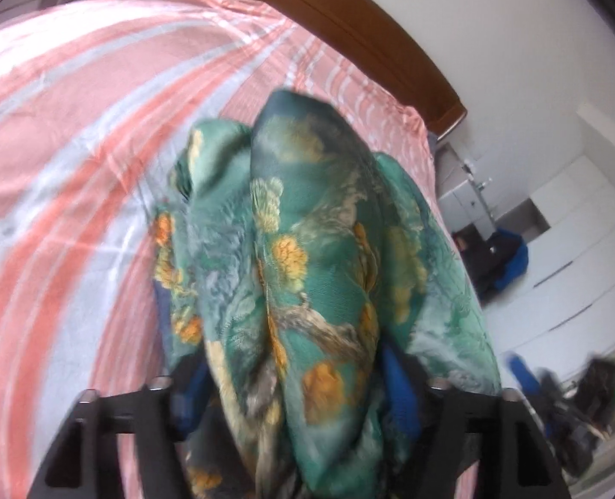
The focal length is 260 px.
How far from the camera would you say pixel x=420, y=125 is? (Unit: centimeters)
About 145.6 centimeters.

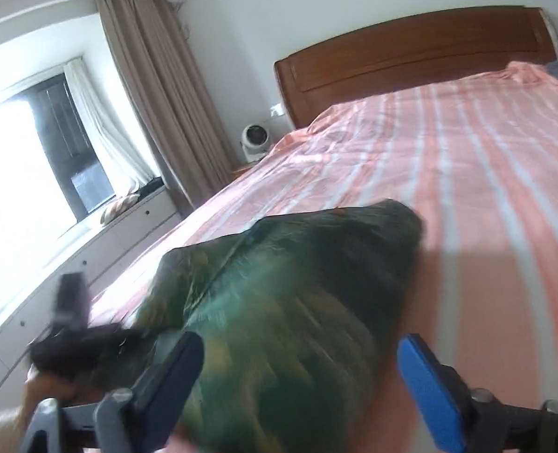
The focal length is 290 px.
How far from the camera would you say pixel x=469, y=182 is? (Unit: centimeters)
About 47.8 centimeters.

